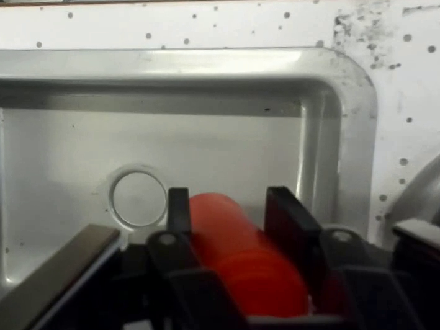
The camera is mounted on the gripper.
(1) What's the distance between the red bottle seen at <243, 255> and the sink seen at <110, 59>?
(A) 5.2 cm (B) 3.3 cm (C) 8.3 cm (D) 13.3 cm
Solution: D
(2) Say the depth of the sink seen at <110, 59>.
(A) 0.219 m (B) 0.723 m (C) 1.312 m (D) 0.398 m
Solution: A
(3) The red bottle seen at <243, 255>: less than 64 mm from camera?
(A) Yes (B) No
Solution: B
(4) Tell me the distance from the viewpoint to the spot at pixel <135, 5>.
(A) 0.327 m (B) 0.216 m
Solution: B
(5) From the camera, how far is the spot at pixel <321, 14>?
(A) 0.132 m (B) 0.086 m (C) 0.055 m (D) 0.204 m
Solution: D
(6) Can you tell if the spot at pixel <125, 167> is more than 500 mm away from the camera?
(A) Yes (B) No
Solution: B
